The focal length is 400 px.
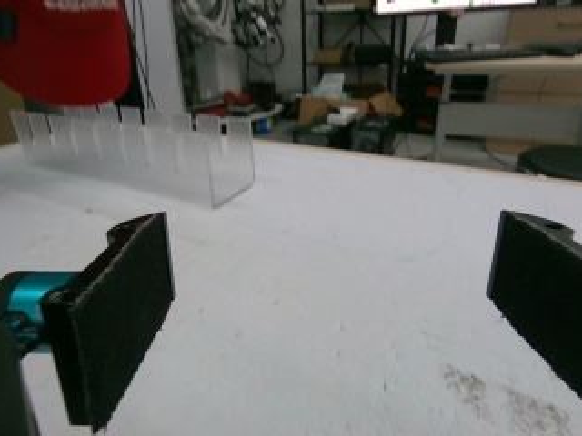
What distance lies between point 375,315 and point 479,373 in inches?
2.33

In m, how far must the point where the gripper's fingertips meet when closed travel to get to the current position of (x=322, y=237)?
0.193

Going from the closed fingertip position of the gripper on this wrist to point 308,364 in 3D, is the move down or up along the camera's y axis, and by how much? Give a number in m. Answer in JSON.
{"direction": "down", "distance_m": 0.066}

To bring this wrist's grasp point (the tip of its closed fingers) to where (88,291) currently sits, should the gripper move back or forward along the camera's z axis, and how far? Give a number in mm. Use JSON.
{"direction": "back", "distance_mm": 48}

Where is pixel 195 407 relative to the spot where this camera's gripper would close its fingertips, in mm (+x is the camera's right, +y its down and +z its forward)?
(-51, 78, 62)

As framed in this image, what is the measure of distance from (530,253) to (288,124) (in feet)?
10.828

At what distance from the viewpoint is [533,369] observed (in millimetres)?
187

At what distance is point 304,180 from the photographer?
1.342ft

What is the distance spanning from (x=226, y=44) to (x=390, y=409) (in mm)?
3053

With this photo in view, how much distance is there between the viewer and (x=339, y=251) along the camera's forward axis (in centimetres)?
28.6

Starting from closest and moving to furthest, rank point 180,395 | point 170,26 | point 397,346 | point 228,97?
point 180,395, point 397,346, point 170,26, point 228,97

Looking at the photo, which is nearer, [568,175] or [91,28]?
[91,28]

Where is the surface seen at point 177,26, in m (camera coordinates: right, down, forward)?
(-0.775, -1.309, 2.678)

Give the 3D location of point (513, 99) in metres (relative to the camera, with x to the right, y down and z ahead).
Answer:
(1.286, -0.688, 2.272)

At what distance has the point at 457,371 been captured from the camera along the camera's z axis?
188 millimetres

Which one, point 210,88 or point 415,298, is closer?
point 415,298

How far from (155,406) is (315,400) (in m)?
0.072

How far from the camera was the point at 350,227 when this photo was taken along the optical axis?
31.7 centimetres

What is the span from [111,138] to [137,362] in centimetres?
35.2

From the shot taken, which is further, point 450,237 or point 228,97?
point 228,97

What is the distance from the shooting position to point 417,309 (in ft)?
0.746

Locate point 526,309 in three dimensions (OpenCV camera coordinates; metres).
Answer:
(0.053, 0.021, 0.089)

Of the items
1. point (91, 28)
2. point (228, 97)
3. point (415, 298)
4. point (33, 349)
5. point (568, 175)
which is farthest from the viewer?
point (228, 97)

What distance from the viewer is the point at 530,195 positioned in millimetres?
361

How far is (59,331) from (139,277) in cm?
2.2

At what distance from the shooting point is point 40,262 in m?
0.285

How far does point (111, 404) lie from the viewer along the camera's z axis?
0.071 m
